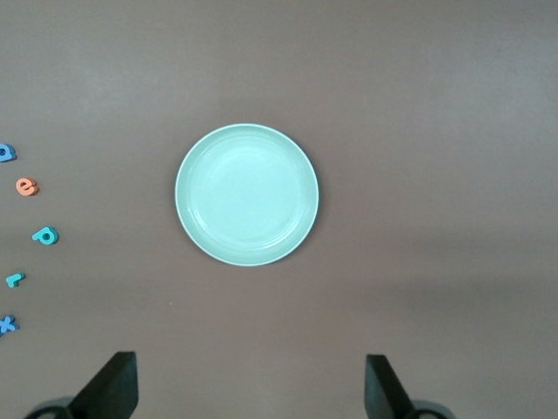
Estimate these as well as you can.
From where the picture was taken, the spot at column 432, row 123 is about 53.8 cm away.
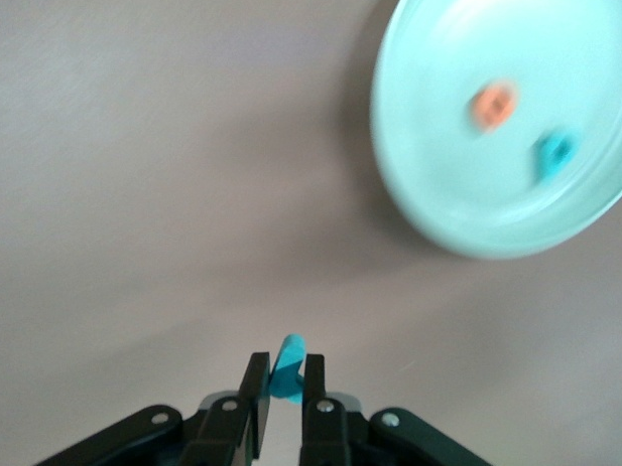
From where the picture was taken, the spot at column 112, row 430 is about 10.6 cm away.
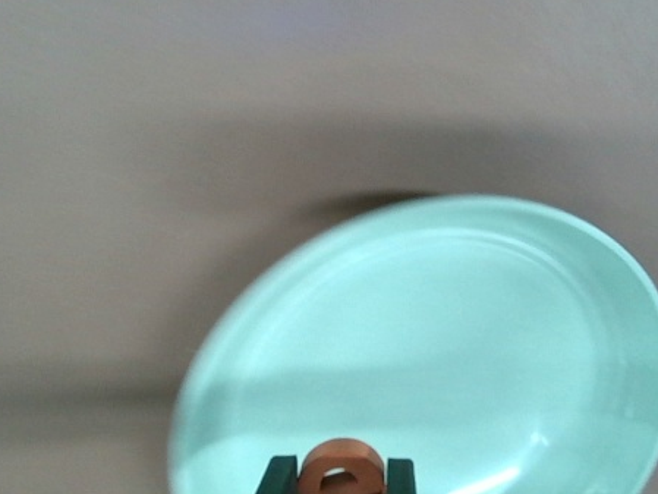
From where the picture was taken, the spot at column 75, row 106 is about 18.3 cm away.
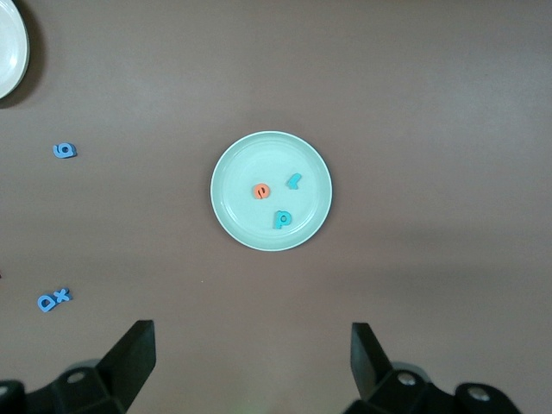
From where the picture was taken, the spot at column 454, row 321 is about 60.2 cm away.
